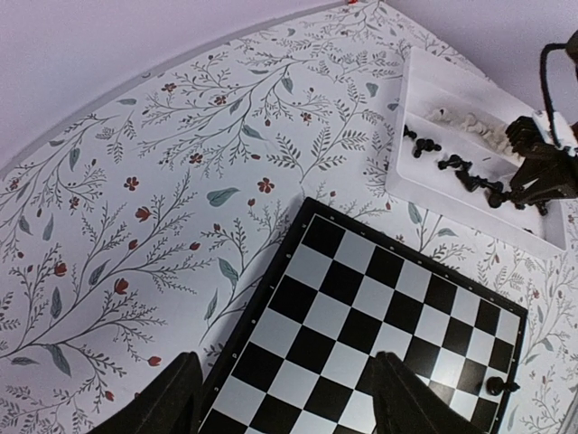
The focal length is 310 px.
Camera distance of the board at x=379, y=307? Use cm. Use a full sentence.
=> The board at x=379, y=307 is at a depth of 24.9 cm.
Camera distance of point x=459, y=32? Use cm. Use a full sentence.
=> Point x=459, y=32 is at a depth of 49.2 cm.
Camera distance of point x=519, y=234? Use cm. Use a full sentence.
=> Point x=519, y=234 is at a depth of 28.5 cm.
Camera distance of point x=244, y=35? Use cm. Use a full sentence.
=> Point x=244, y=35 is at a depth of 41.9 cm.
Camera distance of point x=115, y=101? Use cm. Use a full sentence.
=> Point x=115, y=101 is at a depth of 34.0 cm.
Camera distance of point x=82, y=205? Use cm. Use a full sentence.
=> Point x=82, y=205 is at a depth of 27.6 cm.
